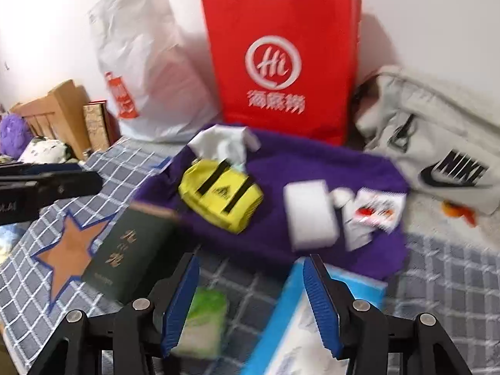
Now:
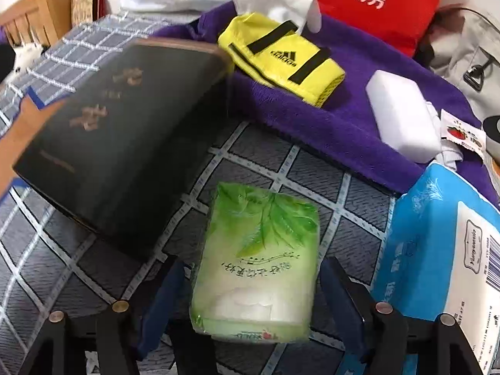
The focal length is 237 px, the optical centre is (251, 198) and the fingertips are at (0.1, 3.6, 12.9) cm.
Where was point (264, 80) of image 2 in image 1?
[207, 215]
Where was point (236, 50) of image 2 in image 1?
[190, 196]
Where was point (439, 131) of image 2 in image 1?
[348, 215]
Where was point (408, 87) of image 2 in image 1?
[313, 190]
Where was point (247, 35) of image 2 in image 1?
[196, 182]
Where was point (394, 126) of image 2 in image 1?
[292, 231]
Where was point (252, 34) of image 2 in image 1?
[200, 179]
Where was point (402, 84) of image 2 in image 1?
[307, 189]
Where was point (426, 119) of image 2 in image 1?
[324, 216]
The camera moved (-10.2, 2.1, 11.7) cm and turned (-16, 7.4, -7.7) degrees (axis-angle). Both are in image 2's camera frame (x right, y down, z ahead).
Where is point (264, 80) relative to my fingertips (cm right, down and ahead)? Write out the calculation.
In image 1: (207, 215)
Lens distortion: significant, but it mostly cancels in the depth
Corrected for the turn = (207, 215) rotated by (16, -7.4, 7.7) degrees = (175, 139)
Shift in x = 175 - 264 = -89 px
Pixels from centre = 175 - 251 = -76 px
Depth = (focal length · move right - pixels from centre · move ahead) / shift = (237 · (-10.2) - (-76) · 11.7) / (-89) = (-2417.4 - (-889.2)) / (-89) = -1528.2 / (-89) = 17.2 cm
Right of the camera ≈ 1.0 cm
Down from the camera ≈ -9.3 cm
From the fingertips = (right, down, depth) - fingertips = (1.0, -9.3, 17.2) - (0.1, 3.6, 12.9) = (0.9, -12.9, 4.3) cm
Would the fingertips close on that exact spot? no
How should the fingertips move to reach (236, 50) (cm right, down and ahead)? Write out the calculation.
In image 1: (190, 196)
Lens distortion: significant, but it mostly cancels in the depth
Corrected for the turn = (190, 196) rotated by (16, -7.4, 7.7) degrees = (158, 115)
Shift in x = 158 - 236 = -78 px
Pixels from centre = 158 - 251 = -93 px
Depth = (focal length · move right - pixels from centre · move ahead) / shift = (237 · (-10.2) - (-93) · 11.7) / (-78) = (-2417.4 - (-1088.1)) / (-78) = -1329.3 / (-78) = 17.0 cm
Right of the camera ≈ -1.3 cm
Down from the camera ≈ -12.3 cm
From the fingertips = (right, down, depth) - fingertips = (-1.3, -12.3, 17.0) - (0.1, 3.6, 12.9) = (-1.4, -15.9, 4.1) cm
Would the fingertips close on that exact spot? no
